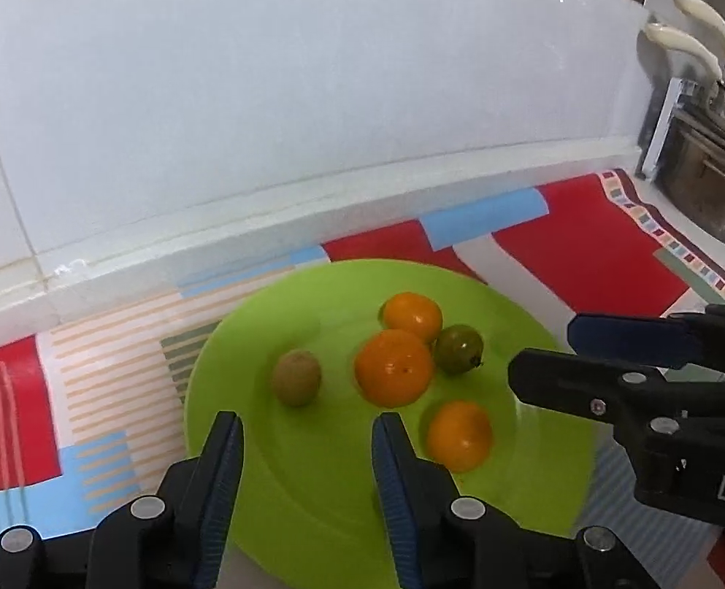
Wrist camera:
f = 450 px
- Give me the depth of the spot at x=8, y=195.
1. 3.1 inches
2. 4.8 inches
3. 7.4 inches
4. 2.1 inches
- 3
- How far back from the lens is the spot at x=296, y=32?
1. 14.9 inches
2. 9.0 inches
3. 24.6 inches
- 2
- Could you tell me how far apart the spot at x=8, y=195 and the spot at x=160, y=296 really are?
1. 8.4 inches
2. 4.6 inches
3. 1.4 inches
4. 2.5 inches
- 2
- Can you tell how far the spot at x=691, y=339 is from the camera?
1. 5.2 inches
2. 1.8 inches
3. 3.1 inches
4. 1.1 inches
- 1
- Range to the spot at x=341, y=160?
1. 6.1 inches
2. 12.1 inches
- 2
- Can you tell how far the spot at x=41, y=1 is from the camera?
1. 5.5 inches
2. 9.0 inches
- 1
